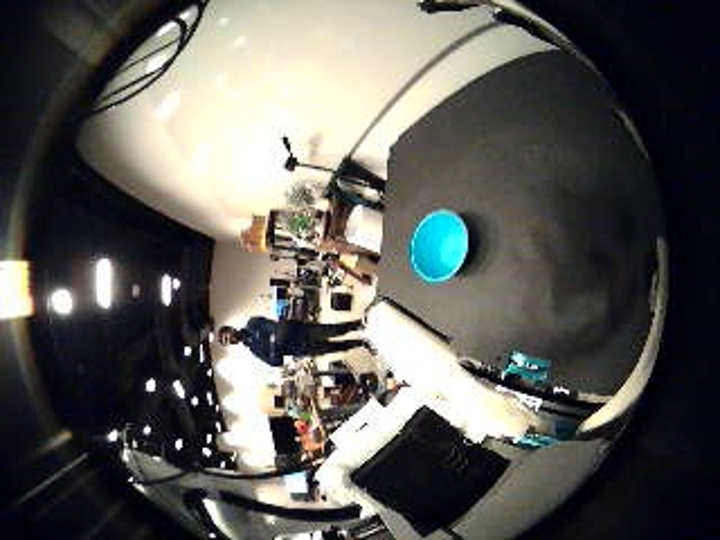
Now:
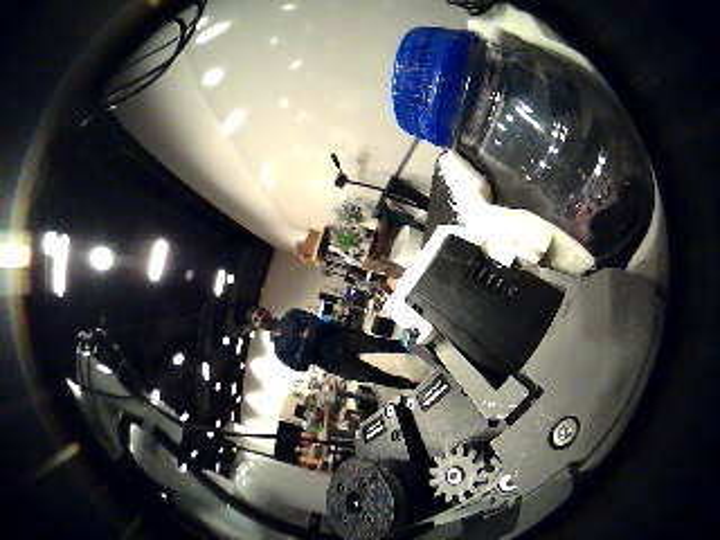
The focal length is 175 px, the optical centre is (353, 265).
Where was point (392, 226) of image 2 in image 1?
[344, 205]
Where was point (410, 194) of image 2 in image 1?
[361, 174]
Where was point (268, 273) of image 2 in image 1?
[213, 268]
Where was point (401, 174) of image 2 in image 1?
[353, 155]
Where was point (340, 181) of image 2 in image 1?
[290, 164]
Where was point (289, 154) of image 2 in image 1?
[231, 138]
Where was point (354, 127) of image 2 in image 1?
[308, 108]
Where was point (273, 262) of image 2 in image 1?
[216, 255]
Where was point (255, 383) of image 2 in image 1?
[227, 386]
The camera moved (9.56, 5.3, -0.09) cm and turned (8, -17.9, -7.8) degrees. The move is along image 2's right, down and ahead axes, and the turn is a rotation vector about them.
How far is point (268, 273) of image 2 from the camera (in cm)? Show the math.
Same point in image 1: (213, 268)
Lens distortion: too large to triangulate
Depth ≈ 545.4 cm
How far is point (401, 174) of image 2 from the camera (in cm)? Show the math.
Same point in image 1: (353, 155)
Lens distortion: too large to triangulate
Depth ≈ 100.1 cm
